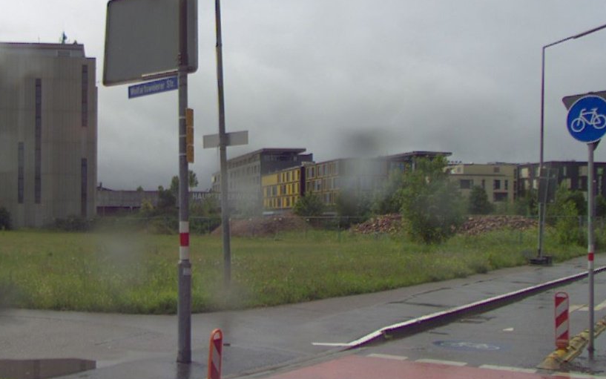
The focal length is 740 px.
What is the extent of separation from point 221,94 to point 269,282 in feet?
12.7

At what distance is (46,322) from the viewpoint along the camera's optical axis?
10.5m

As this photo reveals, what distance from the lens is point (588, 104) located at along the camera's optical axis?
422 inches

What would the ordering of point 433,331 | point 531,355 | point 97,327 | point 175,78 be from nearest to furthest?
point 175,78 < point 531,355 < point 97,327 < point 433,331

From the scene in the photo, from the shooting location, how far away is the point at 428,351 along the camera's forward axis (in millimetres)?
9827

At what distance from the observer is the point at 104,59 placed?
924 centimetres

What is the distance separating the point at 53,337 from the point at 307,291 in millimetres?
6372

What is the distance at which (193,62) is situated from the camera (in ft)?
28.3

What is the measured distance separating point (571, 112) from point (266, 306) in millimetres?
5678

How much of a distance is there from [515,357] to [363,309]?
4.06 m

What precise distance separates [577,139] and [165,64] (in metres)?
5.44

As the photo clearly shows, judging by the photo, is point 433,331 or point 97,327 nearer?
point 97,327

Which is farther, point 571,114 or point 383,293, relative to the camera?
point 383,293

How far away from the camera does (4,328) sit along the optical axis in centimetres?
987

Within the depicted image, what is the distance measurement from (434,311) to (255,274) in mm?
5480

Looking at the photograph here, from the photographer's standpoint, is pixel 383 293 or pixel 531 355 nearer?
pixel 531 355

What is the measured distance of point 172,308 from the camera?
1225cm

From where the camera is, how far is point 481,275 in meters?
22.5

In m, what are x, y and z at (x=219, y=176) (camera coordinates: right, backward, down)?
(-1.65, -14.55, -0.26)

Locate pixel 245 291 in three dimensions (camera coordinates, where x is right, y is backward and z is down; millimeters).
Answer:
(-1098, -14152, 1873)

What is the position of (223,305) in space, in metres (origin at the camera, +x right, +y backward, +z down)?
(-1.39, -12.91, 1.96)

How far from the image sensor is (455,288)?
58.6ft

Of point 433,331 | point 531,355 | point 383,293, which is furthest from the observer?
point 383,293
